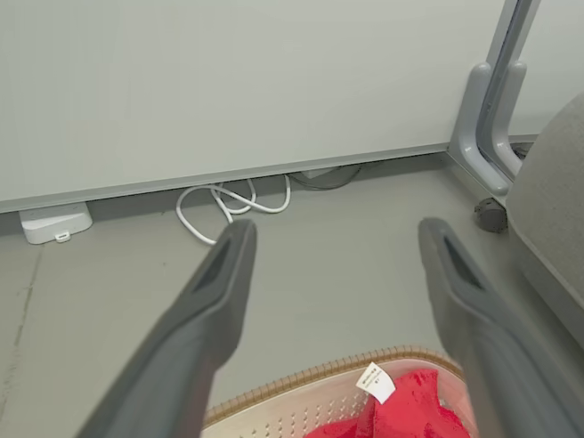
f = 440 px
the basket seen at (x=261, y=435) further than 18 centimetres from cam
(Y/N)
Y

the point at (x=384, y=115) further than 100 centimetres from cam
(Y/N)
N

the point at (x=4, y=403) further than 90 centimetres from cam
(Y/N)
N

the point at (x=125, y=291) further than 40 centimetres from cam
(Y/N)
Y

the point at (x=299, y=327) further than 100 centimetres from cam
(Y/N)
N

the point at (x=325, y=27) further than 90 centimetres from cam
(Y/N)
N

